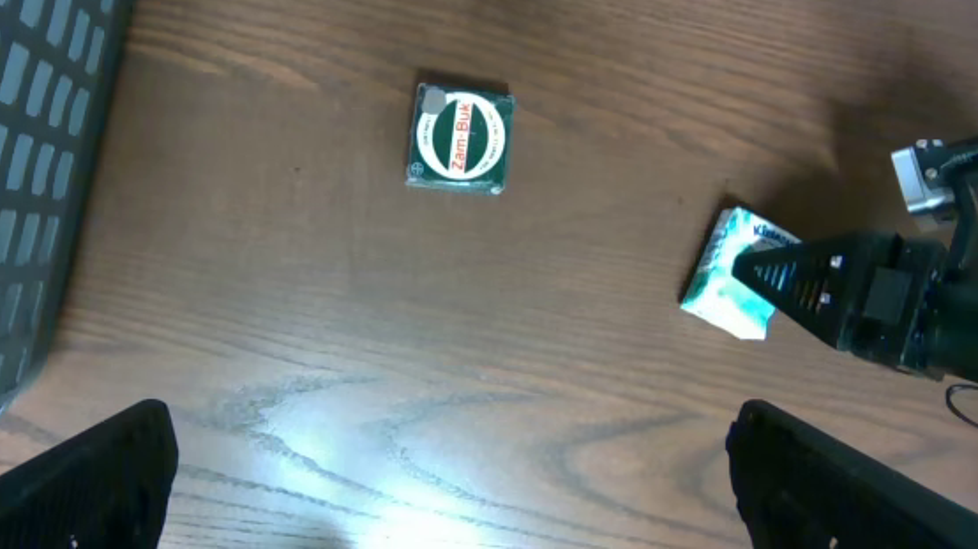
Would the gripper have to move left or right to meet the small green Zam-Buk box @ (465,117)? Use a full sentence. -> To reach the small green Zam-Buk box @ (465,117), the hand has to go right.
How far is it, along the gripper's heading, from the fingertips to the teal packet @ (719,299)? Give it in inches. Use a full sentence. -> Only counting the approach direction, the teal packet @ (719,299) is forward of the fingertip plane by 9.7 in.
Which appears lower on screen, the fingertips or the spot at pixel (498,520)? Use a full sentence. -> In the picture, the spot at pixel (498,520) appears lower than the fingertips.
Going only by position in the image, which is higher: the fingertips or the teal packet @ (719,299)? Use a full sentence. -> The teal packet @ (719,299) is higher in the image.
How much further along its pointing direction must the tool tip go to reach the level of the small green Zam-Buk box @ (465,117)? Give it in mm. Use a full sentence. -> Only counting the approach direction, the small green Zam-Buk box @ (465,117) is forward of the fingertip plane by 287 mm.
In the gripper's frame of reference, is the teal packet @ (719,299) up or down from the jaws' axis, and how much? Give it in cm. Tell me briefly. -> You'd move 13.1 cm down.
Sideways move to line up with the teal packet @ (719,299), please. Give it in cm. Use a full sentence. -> The sideways correction needed to align the end effector with the teal packet @ (719,299) is 17.7 cm to the right.
